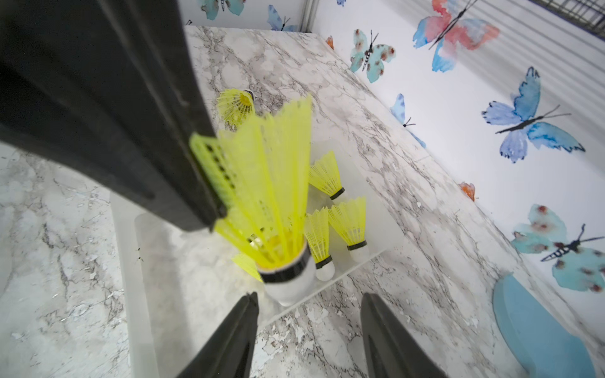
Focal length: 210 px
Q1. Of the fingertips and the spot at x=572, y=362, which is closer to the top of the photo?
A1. The fingertips.

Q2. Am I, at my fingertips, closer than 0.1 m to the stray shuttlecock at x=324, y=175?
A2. No.

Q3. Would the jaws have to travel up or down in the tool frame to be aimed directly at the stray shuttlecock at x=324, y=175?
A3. Down.

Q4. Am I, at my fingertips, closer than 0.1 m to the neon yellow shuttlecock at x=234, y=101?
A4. No.

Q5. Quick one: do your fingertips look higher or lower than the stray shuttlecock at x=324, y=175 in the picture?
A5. Lower.

